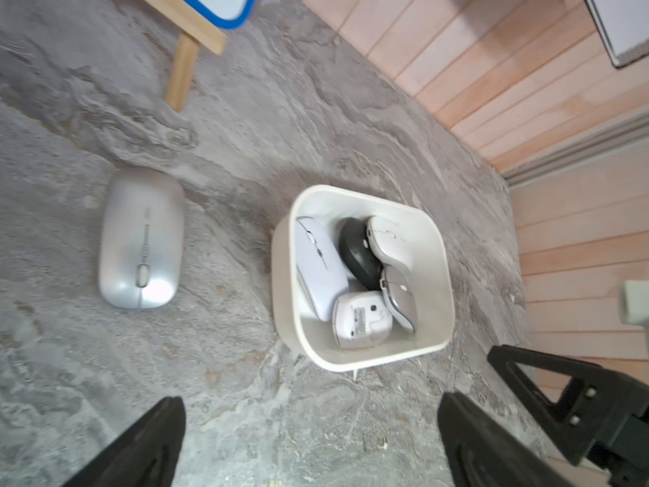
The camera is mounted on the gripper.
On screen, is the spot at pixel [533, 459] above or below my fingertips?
The spot at pixel [533, 459] appears below the fingertips in the camera image.
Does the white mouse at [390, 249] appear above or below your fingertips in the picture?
In the picture, the white mouse at [390, 249] is above the fingertips.
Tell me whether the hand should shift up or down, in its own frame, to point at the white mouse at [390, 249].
It's down.
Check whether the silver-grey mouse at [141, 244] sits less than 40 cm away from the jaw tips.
Yes.
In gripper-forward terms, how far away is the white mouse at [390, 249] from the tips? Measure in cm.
About 22.9 cm.
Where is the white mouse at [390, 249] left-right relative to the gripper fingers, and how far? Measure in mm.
Estimate: 94 mm right.
